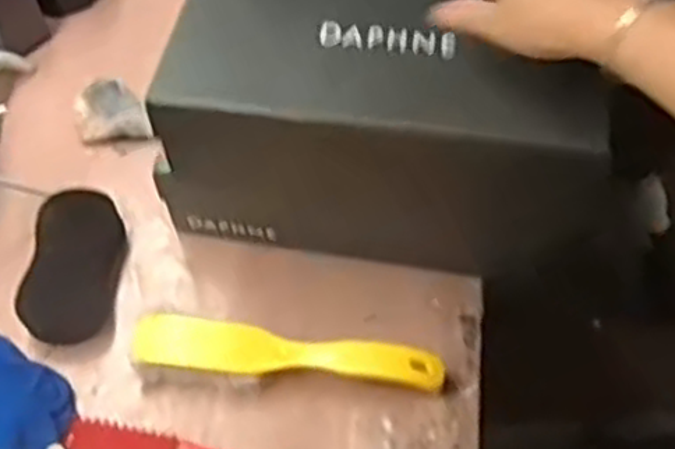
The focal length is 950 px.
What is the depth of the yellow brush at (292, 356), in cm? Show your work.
Edge pixels: (131, 336), (447, 376)
Actual size parallel to the image plane ≈ 23.6 cm
Apparent size = √((447 − 131)² + (376 − 336)²) = 319 px
Depth = focal length × actual size / apparent size = 950 × 23.6 / 319 = 70.3 cm
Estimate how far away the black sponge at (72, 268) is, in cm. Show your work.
Edge pixels: (93, 189), (51, 347)
Actual size parallel to the image plane ≈ 13.0 cm
Apparent size = √((93 − 51)² + (347 − 189)²) = 163 px
Depth = focal length × actual size / apparent size = 950 × 13.0 / 163 = 75.8 cm
